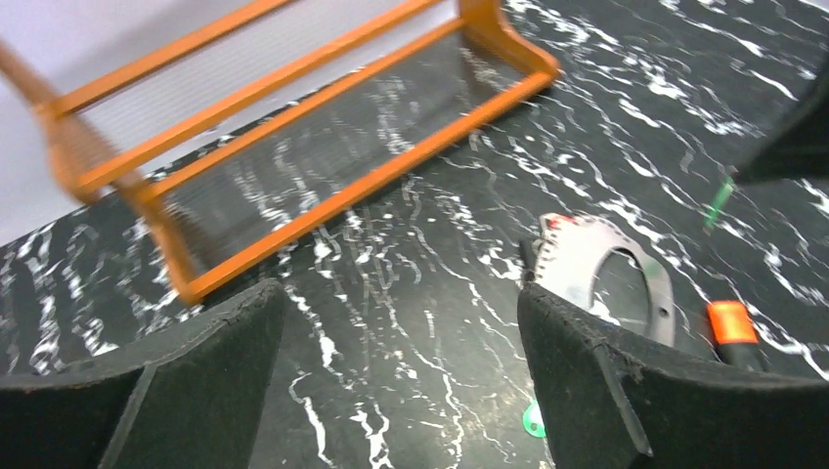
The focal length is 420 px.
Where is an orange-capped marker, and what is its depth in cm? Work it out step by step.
Location: (735, 336)
Opposite edges: (716, 343), (754, 331)
Size in the image = √((754 − 716)² + (343 − 331)²) = 40 px
Actual size ≈ 2.9 cm
Distance from the camera = focal length × actual size ÷ size in the image = 420 × 2.9 ÷ 40 = 30.4 cm
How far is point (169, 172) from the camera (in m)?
0.560
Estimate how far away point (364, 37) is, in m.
0.381
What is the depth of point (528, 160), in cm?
47.1
